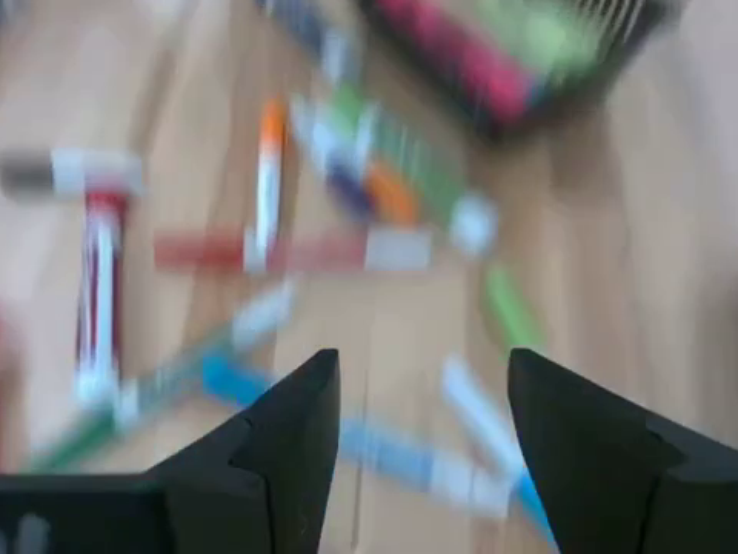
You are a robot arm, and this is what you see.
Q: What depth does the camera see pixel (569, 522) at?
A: About 7.9 cm.
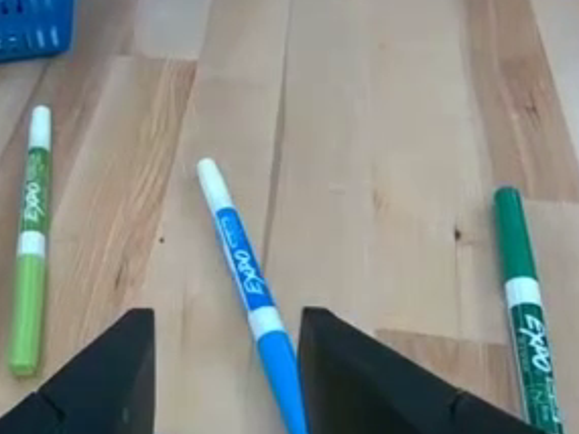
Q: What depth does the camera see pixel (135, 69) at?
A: About 33.0 cm.
